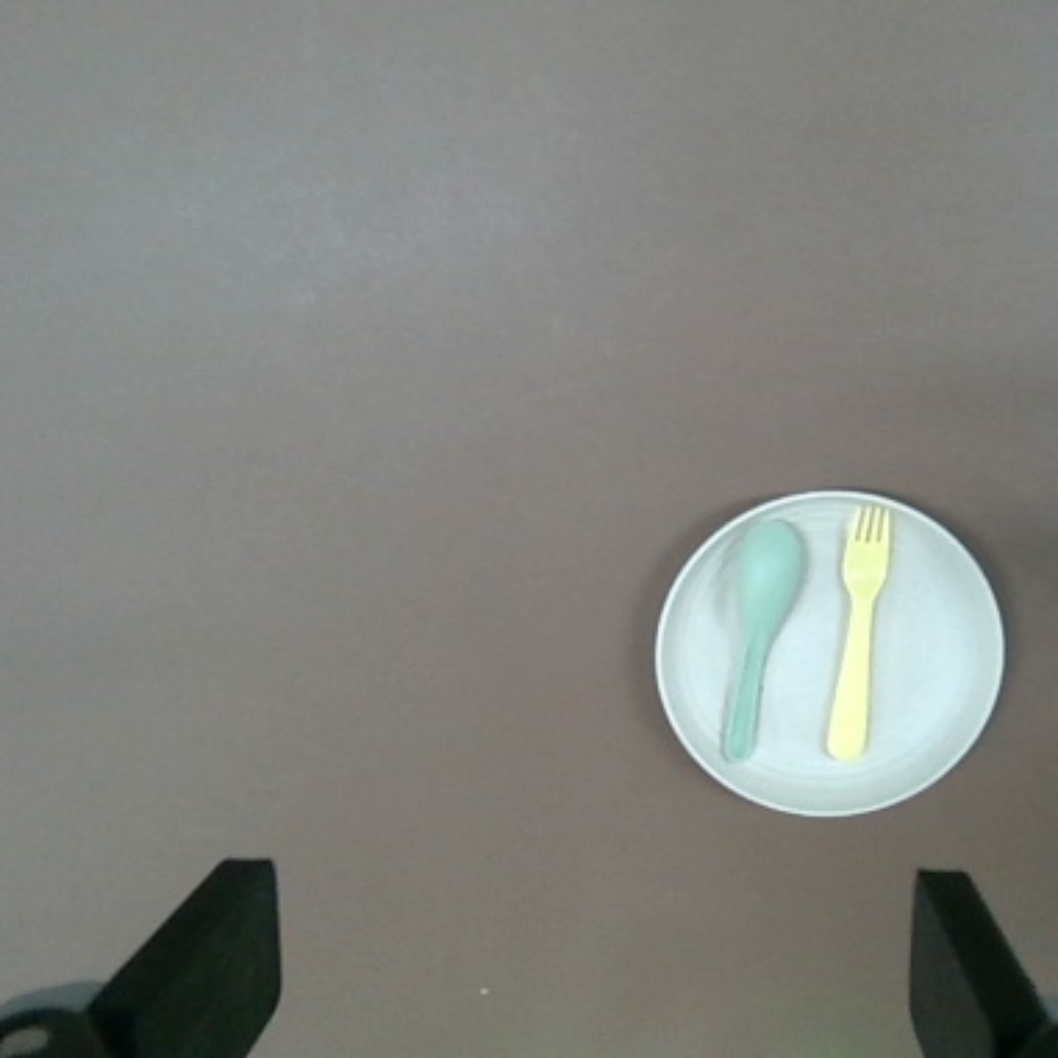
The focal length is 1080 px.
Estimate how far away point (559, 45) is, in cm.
57.4
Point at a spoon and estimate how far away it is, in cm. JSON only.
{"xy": [773, 553], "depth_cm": 61.6}
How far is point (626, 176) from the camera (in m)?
0.589
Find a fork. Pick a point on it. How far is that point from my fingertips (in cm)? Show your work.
Where the fingertips would meet: pixel (599, 929), depth ≈ 16.4 cm
Fork: pixel (870, 531), depth ≈ 62.2 cm
Ahead = object depth − fingertip depth = 62.2 − 16.4 = 45.8 cm
Right of the fingertips ≈ 12.8 cm
Down from the fingertips ≈ -5.7 cm
Distance = √(ahead² + right² + down²) = √(45.8² + 12.8² + (-5.7)²) = 47.9 cm
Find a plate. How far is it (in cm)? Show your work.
Location: (939, 628)
Edges: (656, 653), (1003, 653)
Apparent span = 1003 − 656 = 347 px
True span ≈ 20.4 cm
Depth = focal length × true span ÷ apparent span = 1080 × 20.4 ÷ 347 = 63.5 cm
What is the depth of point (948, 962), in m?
0.131
